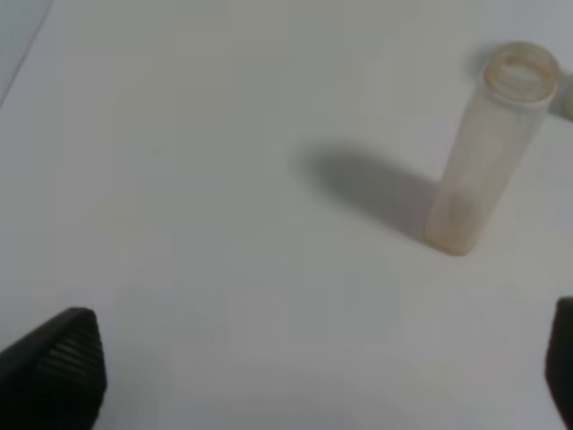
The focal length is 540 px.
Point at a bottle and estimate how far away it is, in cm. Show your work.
Position in the image: (483, 152)
Endpoints: (457, 133), (521, 161)
Span in pixels = sqrt((521 - 457)^2 + (161 - 133)^2) = 70 px
Physical span: about 3.8 cm
Distance from the camera = focal length * physical span / span in pixels = 540 * 3.8 / 70 = 29.3 cm
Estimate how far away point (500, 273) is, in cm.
36.5
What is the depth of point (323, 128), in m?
0.454
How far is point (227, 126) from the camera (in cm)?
45.7
